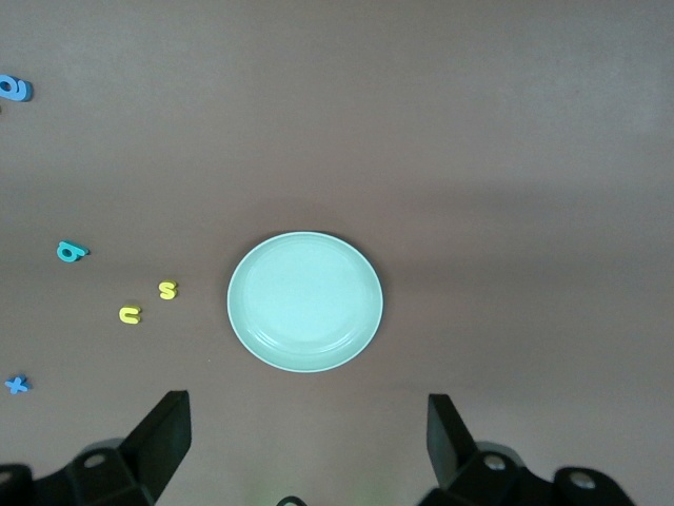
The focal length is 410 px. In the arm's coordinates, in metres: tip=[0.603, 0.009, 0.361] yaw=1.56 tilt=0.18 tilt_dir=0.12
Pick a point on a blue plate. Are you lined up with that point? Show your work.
Blue plate: pixel (305, 299)
Spot straight below the gripper: (320, 217)
Gap right in the picture: about -0.022 m
Gap up in the picture: about -0.110 m
Picture right, in the arm's axes = (cos(yaw), sin(yaw)) = (cos(1.56), sin(1.56)) = (0.011, 1.000)
Picture up, in the arm's axes = (-sin(yaw), cos(yaw)) = (-1.000, 0.011)
Move = gap right * picture right + gap up * picture up = -0.022 * (0.011, 1.000) + (-0.110) * (-1.000, 0.011) = (0.110, -0.023) m
Goal = tip + move = (0.603, 0.009) + (0.110, -0.023) = (0.713, -0.014) m
Distance to move = sqrt(0.110^2 + (-0.023)^2) = 0.112 m
Lined up (within 0.02 m)? 0.112 >= 0.02, so no
